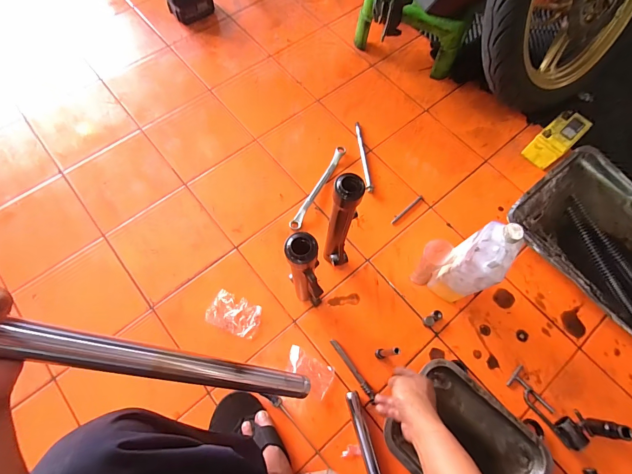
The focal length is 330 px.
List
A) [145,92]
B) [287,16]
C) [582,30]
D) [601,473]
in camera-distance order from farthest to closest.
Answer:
1. [287,16]
2. [145,92]
3. [582,30]
4. [601,473]

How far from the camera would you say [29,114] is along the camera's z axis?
83.2 centimetres

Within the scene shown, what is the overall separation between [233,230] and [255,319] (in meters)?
0.199

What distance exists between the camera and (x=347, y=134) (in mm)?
835

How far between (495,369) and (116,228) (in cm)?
82.9

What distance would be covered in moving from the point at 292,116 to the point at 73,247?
58.6cm

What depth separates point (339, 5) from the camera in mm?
1028

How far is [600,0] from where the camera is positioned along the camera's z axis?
72.0 centimetres

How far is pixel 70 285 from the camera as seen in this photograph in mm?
646

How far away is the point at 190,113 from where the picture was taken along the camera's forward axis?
847 mm

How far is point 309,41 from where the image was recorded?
3.172 feet

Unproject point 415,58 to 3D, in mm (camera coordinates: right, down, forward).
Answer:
(285, -509, 956)

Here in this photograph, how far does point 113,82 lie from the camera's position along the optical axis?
2.931 ft

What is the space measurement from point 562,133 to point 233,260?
78.7 centimetres

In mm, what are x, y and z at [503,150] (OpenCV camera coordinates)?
(475, -220, 848)

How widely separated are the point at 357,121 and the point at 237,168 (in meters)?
0.326

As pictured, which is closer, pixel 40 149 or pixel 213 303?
pixel 213 303

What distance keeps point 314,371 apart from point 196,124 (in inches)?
25.23

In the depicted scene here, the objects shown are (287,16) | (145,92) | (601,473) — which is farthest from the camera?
(287,16)

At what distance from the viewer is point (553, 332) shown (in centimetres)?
67.1

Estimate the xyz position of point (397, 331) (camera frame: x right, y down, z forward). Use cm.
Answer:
(16.1, 18.6, 66.3)

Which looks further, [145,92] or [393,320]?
[145,92]
